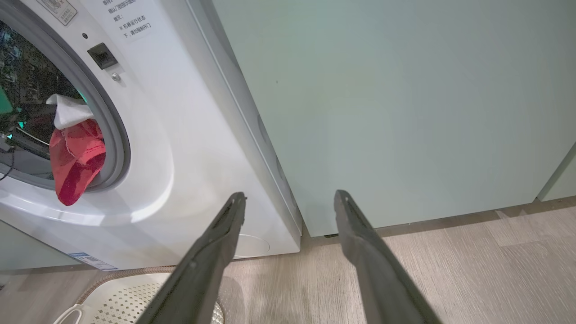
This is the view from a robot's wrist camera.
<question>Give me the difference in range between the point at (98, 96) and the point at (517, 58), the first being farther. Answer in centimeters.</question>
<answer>4.5 centimeters</answer>
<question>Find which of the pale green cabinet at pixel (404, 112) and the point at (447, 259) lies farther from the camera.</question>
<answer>the point at (447, 259)</answer>
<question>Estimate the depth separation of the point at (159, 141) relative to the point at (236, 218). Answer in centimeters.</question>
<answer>20.7 centimeters</answer>
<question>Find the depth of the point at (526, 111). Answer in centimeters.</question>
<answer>24.7 centimeters</answer>
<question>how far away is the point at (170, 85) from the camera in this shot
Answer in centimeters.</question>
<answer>22.3 centimeters</answer>
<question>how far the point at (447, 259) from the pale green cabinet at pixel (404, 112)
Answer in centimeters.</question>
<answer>35.0 centimeters</answer>
